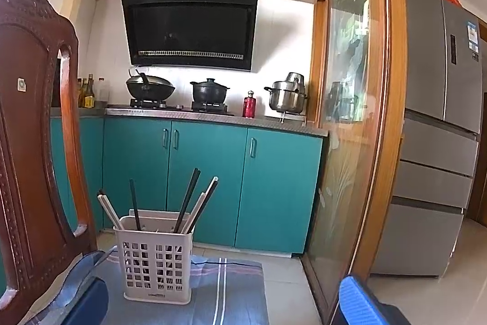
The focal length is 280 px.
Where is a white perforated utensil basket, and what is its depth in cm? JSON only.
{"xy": [155, 257], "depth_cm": 48.8}
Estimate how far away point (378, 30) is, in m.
0.789
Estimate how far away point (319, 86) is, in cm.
171.4
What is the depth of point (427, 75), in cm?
114.2
